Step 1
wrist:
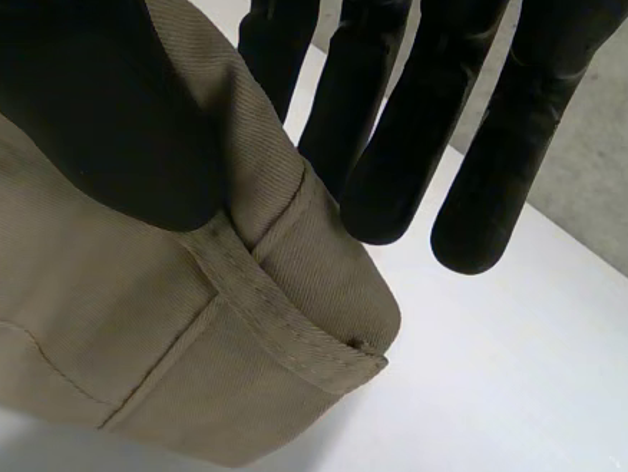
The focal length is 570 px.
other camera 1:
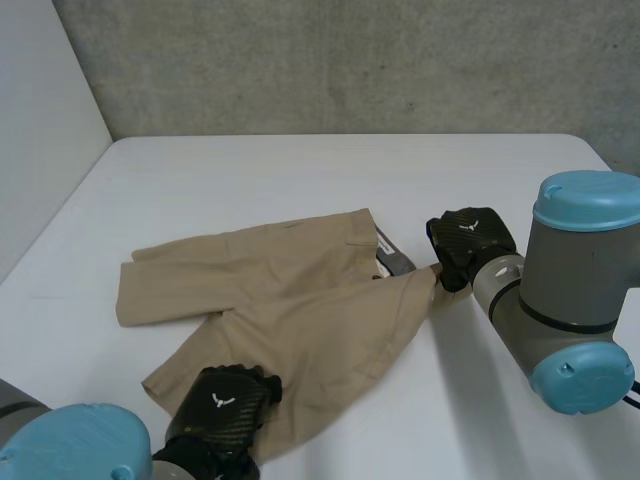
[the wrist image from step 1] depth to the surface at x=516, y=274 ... 46.7 cm
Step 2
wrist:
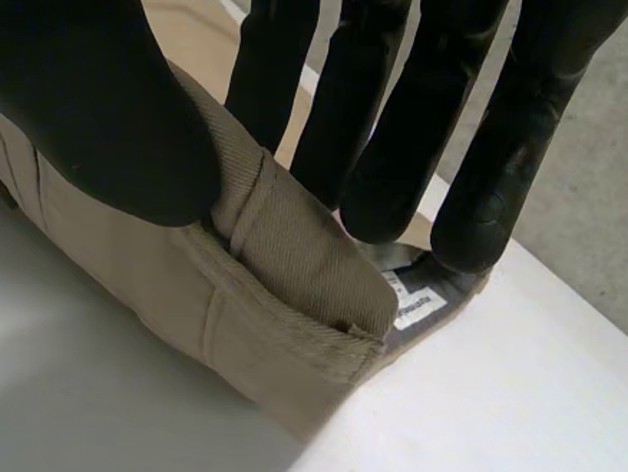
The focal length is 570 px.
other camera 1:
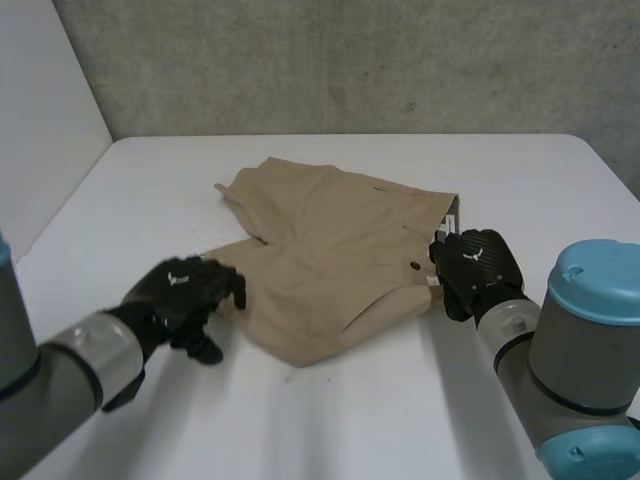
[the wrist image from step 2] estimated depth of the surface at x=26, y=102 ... 6.8 cm
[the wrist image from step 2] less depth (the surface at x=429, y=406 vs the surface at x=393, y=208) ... The surface at x=393, y=208
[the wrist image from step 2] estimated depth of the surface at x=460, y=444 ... 26.7 cm
